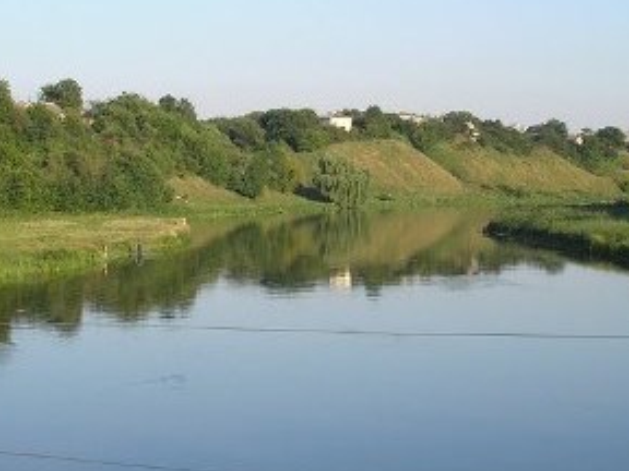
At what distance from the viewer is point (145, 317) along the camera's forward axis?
29.9 m

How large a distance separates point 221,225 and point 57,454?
172 feet

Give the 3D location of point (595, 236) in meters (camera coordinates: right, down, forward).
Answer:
(9.78, 0.03, 49.24)

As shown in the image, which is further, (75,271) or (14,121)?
(14,121)

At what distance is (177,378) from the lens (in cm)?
2185

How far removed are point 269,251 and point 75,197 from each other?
56.4 feet

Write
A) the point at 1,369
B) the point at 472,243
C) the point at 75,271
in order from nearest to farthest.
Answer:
the point at 1,369
the point at 75,271
the point at 472,243

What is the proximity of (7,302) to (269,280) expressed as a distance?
941 cm

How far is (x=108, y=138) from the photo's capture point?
7873cm

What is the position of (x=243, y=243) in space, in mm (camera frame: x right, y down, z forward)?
(-2844, 306, 55500)

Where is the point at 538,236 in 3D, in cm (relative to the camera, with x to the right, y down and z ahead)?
(901, 4, 5673)

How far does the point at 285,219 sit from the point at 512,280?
37970 millimetres

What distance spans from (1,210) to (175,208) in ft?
57.5

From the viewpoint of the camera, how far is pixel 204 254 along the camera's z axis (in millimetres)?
48890

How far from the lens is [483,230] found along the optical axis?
2592 inches

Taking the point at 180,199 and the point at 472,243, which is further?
the point at 180,199

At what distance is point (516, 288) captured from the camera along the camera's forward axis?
37.1m

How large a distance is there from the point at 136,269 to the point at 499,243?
65.6 ft

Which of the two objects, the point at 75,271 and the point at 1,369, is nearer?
the point at 1,369

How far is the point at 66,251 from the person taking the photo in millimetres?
41981

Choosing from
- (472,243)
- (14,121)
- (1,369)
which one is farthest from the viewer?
(14,121)

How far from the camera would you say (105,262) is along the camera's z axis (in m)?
42.3

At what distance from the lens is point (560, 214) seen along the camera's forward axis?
66442 mm
